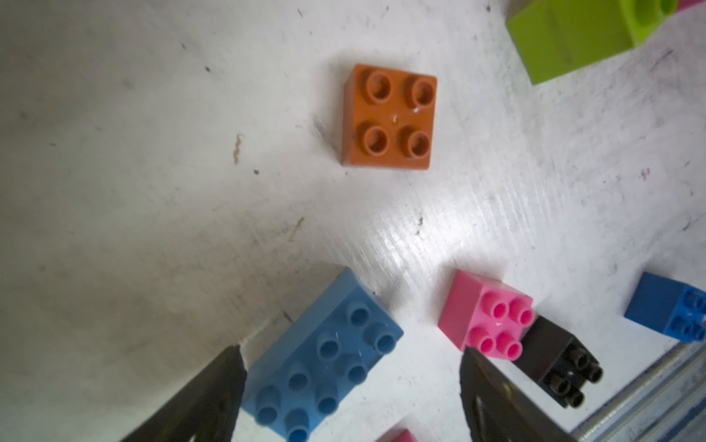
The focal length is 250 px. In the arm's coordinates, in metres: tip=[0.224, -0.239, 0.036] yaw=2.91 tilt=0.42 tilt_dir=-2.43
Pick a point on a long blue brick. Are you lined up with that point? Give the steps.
Long blue brick: pixel (325, 360)
Spot straight below the gripper: (349, 354)
Error right in the picture ≈ -0.010 m
Error up in the picture ≈ 0.002 m
Picture right, in the arm's axes = (cos(yaw), sin(yaw)) = (cos(2.91), sin(2.91)) = (-0.973, 0.230)
Picture up, in the arm's axes = (-sin(yaw), cos(yaw)) = (-0.230, -0.973)
Move = error right · picture right + error up · picture up = -0.010 · (-0.973, 0.230) + 0.002 · (-0.230, -0.973) = (0.009, -0.004) m
New position = tip + move = (0.224, -0.239) + (0.009, -0.004) = (0.233, -0.243) m
Distance to move = √(0.009² + (-0.004)²) = 0.010 m
Lined up (within 0.02 m)? 0.010 < 0.02, so yes
